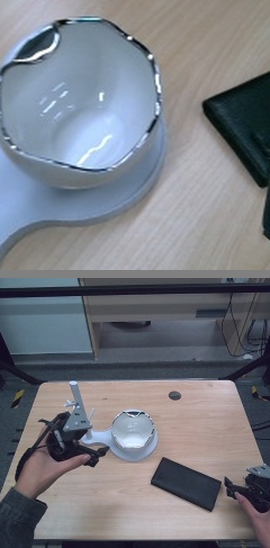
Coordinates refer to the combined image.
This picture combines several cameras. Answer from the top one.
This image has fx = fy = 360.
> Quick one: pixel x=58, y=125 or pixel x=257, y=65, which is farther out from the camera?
pixel x=257, y=65
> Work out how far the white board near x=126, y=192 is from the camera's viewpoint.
30.5 cm
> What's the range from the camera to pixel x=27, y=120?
29.4 cm
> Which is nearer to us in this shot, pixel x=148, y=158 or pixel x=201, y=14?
pixel x=148, y=158
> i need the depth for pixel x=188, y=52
40.3 cm
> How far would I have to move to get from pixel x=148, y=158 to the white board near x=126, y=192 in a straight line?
3.7 cm
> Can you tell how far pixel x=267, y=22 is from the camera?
41.9 cm
